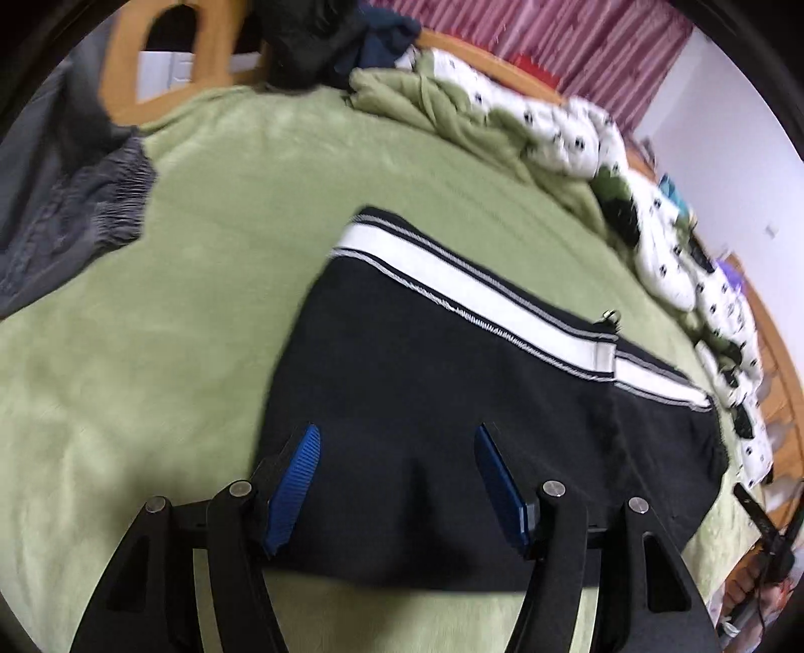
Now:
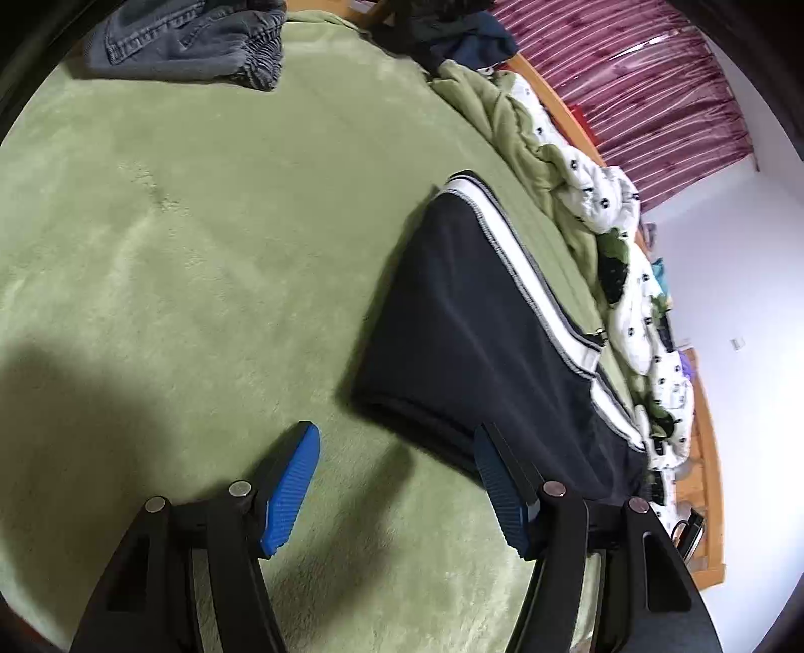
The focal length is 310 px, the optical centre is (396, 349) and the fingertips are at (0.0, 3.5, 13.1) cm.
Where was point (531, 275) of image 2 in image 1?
[485, 292]
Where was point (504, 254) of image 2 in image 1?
[432, 291]
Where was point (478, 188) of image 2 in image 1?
[377, 227]
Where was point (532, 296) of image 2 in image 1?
[494, 319]
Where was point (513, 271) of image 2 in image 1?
[454, 304]
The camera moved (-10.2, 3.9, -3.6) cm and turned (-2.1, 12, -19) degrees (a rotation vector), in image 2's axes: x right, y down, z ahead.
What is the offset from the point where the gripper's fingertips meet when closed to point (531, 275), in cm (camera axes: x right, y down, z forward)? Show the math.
In image 1: (485, 292)
Lens distortion: too large to triangulate
Depth ≈ 27.9 cm
Right of the camera ≈ 13.2 cm
Down from the camera ≈ -7.3 cm
Offset = (right, down, depth) - fingertips = (13.2, -7.3, 27.9) - (0.0, 3.5, 13.1) = (13.2, -10.8, 14.8) cm
Between the fingers? no
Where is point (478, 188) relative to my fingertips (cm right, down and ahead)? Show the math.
In image 1: (377, 227)
Lens distortion: too large to triangulate
Depth ≈ 24.6 cm
Right of the camera ≈ 7.3 cm
Down from the camera ≈ -14.5 cm
Offset = (right, down, depth) - fingertips = (7.3, -14.5, 24.6) - (0.0, 3.5, 13.1) = (7.3, -18.0, 11.5) cm
Between the fingers? no
